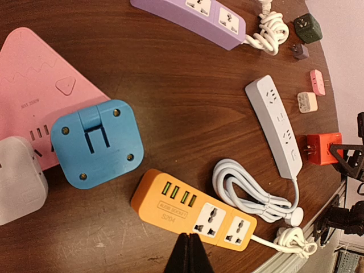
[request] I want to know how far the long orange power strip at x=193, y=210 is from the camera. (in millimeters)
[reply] 182 millimeters
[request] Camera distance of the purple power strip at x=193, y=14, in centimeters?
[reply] 19.5 centimeters
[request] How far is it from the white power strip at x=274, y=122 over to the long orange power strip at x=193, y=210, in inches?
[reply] 6.7 inches
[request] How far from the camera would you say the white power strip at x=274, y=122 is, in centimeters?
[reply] 25.7 centimeters
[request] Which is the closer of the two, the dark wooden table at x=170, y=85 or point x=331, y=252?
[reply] the dark wooden table at x=170, y=85
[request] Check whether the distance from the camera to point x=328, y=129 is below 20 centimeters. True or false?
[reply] false
